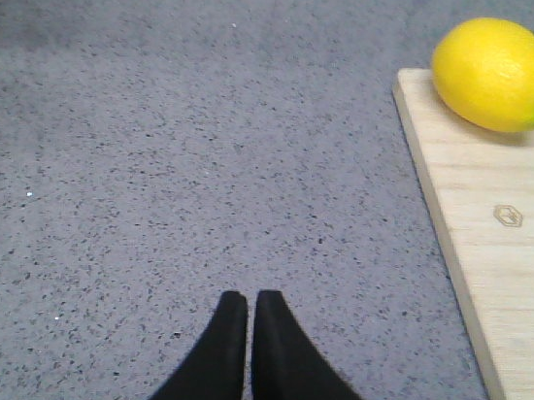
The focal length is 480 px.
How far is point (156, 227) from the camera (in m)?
0.294
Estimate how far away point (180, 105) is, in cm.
36.2
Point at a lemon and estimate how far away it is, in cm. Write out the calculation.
Pixel: (496, 73)
Opposite edges: (495, 18), (495, 130)
Apparent size = 130 − 18 = 112 px
Real size ≈ 7.2 cm
Depth = focal length × real size / apparent size = 480 × 7.2 / 112 = 30.9 cm
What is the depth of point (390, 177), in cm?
33.1
